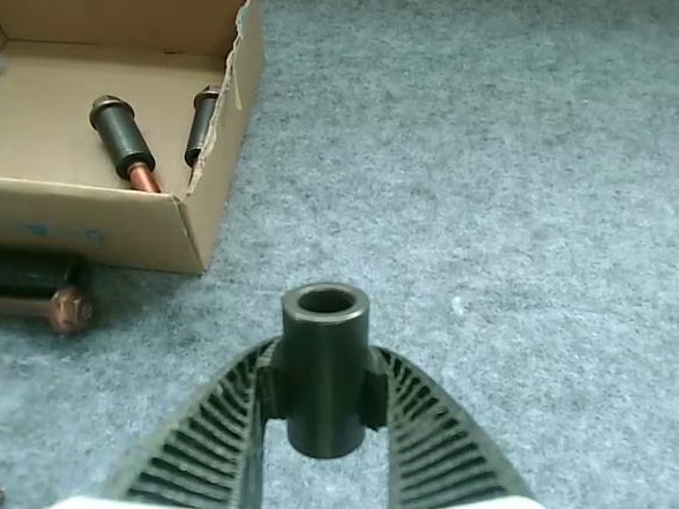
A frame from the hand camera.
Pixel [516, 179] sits 259 mm from the camera.
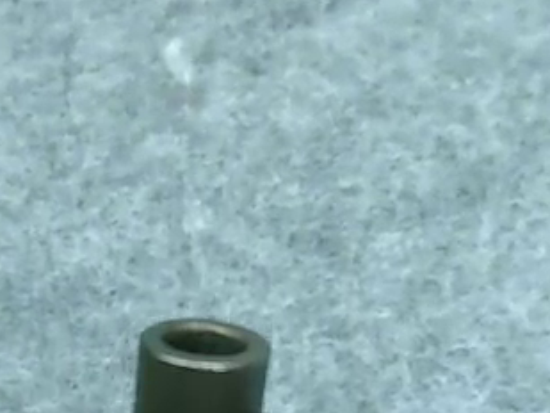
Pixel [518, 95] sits 152 mm from the camera.
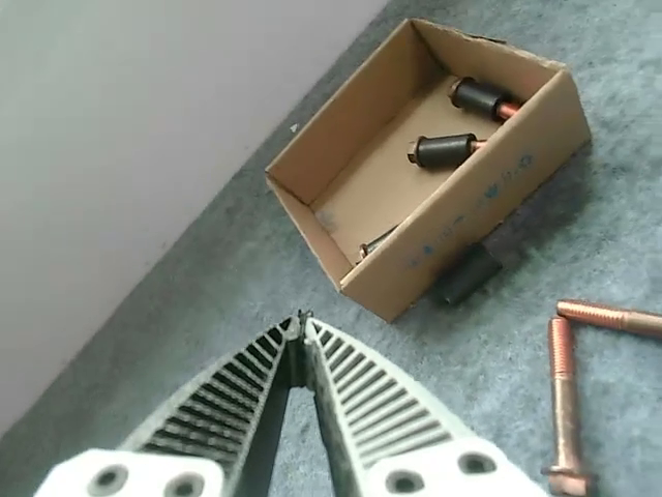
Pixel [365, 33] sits 448 mm from the camera.
